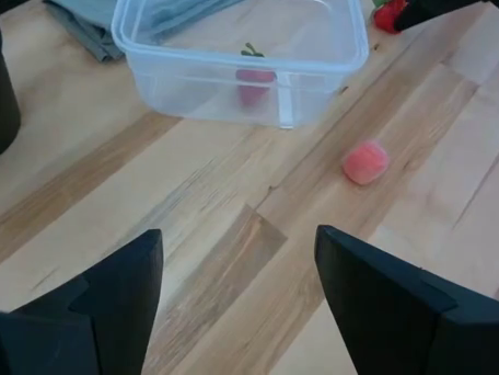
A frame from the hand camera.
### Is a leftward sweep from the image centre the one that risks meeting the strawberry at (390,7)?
No

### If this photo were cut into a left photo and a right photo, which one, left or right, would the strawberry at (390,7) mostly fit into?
Right

